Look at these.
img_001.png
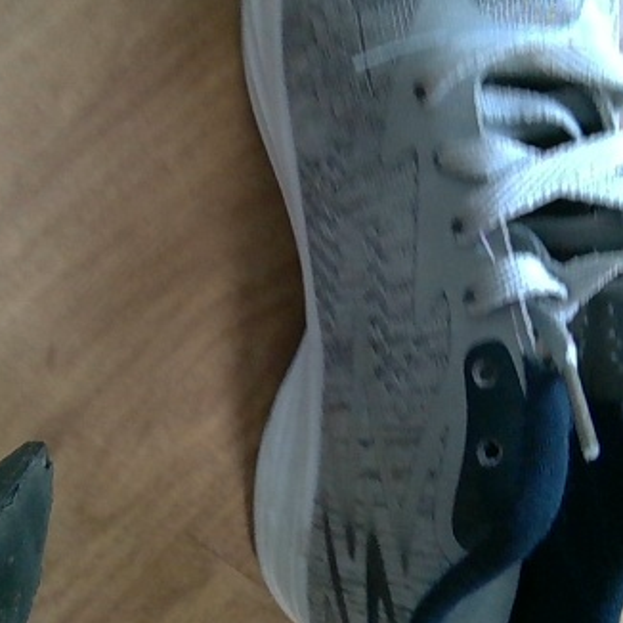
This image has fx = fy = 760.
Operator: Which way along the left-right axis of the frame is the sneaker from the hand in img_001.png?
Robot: right
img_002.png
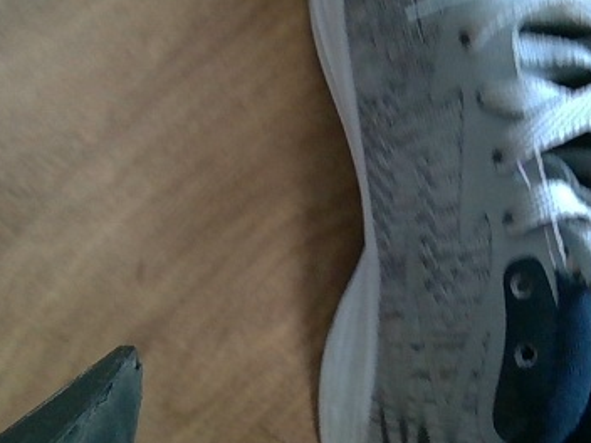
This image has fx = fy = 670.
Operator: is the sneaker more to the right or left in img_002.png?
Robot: right
